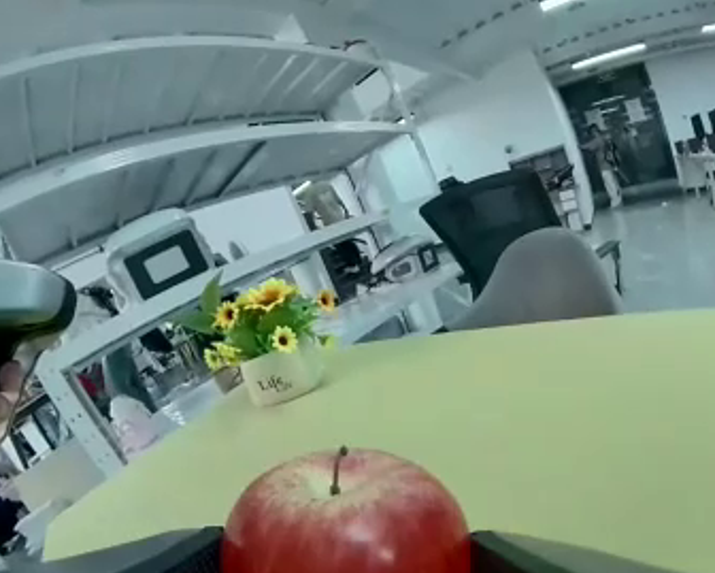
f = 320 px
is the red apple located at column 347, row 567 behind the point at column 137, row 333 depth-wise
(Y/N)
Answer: N.
